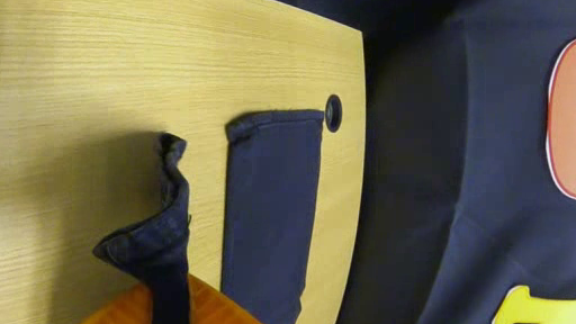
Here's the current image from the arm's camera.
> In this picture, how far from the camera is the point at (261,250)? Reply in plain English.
Depth: 387 millimeters.
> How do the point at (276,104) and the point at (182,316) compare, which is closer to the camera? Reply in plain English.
That would be the point at (182,316).
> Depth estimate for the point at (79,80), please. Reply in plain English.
I'd estimate 192 millimeters.
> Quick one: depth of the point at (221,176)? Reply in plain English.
The camera is 322 millimeters from the point at (221,176).
